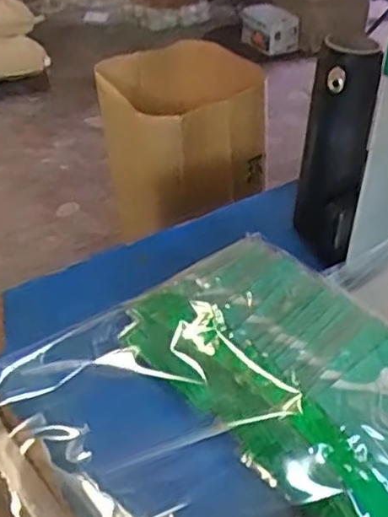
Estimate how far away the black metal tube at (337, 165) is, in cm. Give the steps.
Opposite edges: (359, 36), (320, 262)
True span ≈ 22.0 cm
Span in pixels = √((359 - 320)² + (262 - 36)²) = 229 px
Focal length ≈ 640 px
Depth = focal length · true span / span in pixels = 640 · 22.0 / 229 = 61.5 cm
